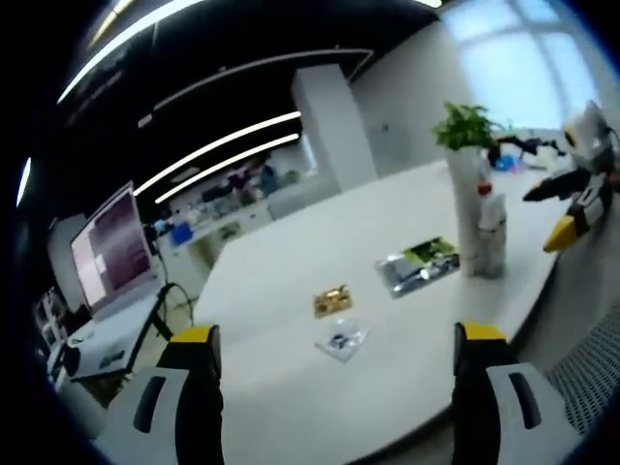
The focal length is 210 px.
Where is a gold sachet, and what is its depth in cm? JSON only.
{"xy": [330, 300], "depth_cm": 34.4}
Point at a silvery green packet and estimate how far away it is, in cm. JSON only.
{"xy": [418, 264], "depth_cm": 34.2}
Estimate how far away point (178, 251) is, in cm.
203.3
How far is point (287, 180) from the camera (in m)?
3.792
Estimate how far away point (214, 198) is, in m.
4.464
